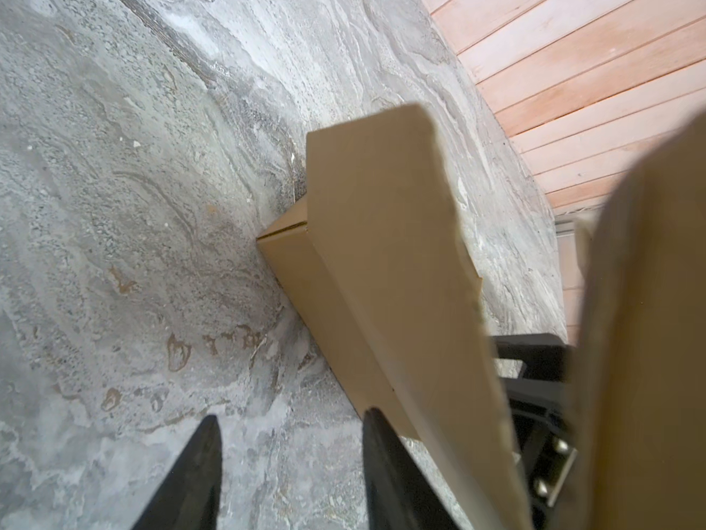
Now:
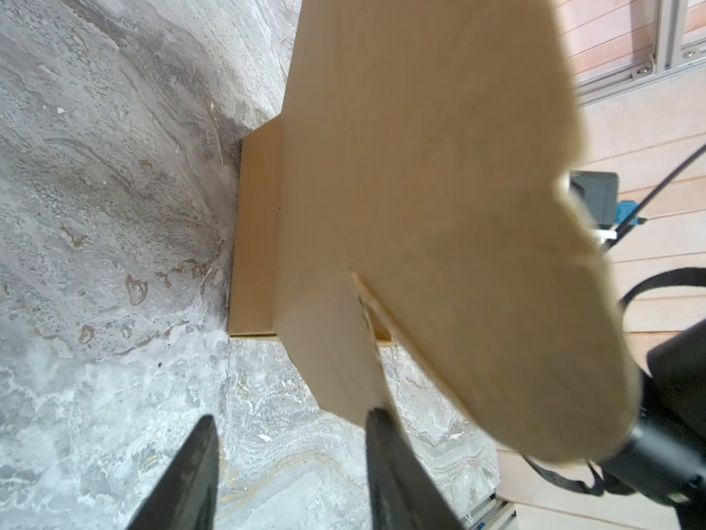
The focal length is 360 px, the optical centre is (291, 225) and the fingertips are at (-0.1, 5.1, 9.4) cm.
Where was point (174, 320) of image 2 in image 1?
[214, 397]
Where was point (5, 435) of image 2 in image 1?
out of view
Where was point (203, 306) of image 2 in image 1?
[249, 384]
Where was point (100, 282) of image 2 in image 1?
[139, 338]
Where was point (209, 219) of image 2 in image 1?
[271, 281]
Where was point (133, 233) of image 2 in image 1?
[186, 285]
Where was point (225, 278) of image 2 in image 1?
[280, 353]
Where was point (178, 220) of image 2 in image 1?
[237, 277]
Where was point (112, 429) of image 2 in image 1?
[116, 529]
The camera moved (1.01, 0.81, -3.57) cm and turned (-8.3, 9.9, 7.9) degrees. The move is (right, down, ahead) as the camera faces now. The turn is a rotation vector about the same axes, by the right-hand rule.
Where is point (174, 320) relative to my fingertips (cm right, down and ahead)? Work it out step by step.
In image 1: (214, 397)
Lens distortion: small, but non-square pixels can throw off triangulation
Depth by eye ≈ 22.7 cm
Right of the camera ≈ -7.4 cm
Down from the camera ≈ 5.6 cm
From the fingertips = (right, down, depth) − fingertips = (-7.4, 5.6, 22.7) − (-0.1, 5.1, 9.4) = (-7.3, 0.5, 13.3) cm
Between the fingers? no
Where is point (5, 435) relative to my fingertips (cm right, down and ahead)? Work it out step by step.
In image 1: out of view, so can't triangulate
Depth by eye ≈ 15.7 cm
Right of the camera ≈ -12.5 cm
Down from the camera ≈ 8.5 cm
From the fingertips = (right, down, depth) − fingertips = (-12.5, 8.5, 15.7) − (-0.1, 5.1, 9.4) = (-12.4, 3.4, 6.3) cm
Between the fingers? no
